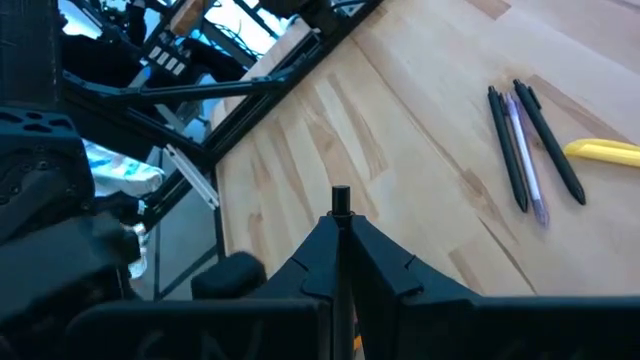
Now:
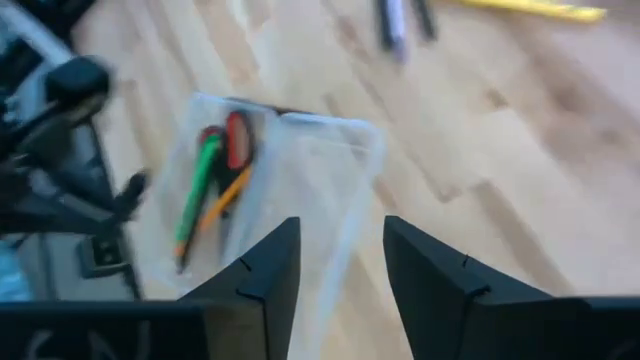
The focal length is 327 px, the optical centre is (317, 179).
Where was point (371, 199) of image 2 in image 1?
out of view
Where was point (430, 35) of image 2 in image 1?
[576, 199]
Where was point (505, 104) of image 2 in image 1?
out of view
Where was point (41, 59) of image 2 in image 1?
[189, 187]
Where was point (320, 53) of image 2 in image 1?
[443, 207]
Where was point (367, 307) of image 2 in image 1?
out of view
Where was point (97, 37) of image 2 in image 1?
[234, 173]
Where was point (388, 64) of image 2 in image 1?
[527, 227]
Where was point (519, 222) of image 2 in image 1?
out of view
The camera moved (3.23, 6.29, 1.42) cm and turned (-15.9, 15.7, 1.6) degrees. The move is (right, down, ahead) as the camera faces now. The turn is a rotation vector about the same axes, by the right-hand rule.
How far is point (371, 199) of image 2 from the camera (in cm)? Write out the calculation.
In image 1: out of view, so can't triangulate
Depth by eye: about 30.5 cm
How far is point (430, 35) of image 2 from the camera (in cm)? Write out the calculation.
In image 1: (576, 199)
Lens distortion: small
Corrected for the turn = (576, 199) rotated by (15.9, -15.7, -1.6) degrees = (457, 105)
Disparity in y = 105 - 35 = 70 px
Pixels from centre = 105 - 179 = -74 px
Depth = (focal length * move down - pixels from centre * move ahead) / disparity = (327 * 6.29 - (-74) * 1.42) / 70 = (2056.83 - (-105.08)) / 70 = 2161.91 / 70 = 30.9 cm
